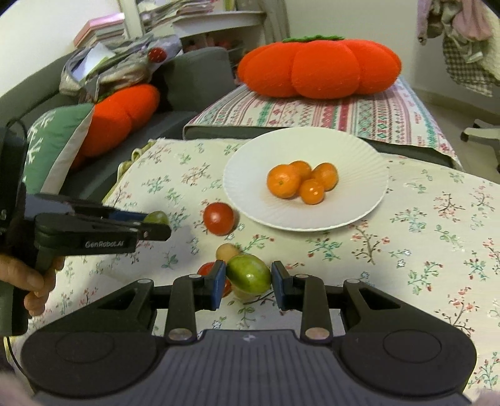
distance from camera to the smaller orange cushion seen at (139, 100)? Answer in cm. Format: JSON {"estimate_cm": 48.2}
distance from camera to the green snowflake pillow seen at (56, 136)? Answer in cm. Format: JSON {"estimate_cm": 30.9}
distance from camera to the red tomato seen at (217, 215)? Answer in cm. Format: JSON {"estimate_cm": 27.3}
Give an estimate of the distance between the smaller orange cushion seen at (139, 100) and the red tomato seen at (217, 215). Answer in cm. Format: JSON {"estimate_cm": 41.7}
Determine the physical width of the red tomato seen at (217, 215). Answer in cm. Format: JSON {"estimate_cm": 3.8}
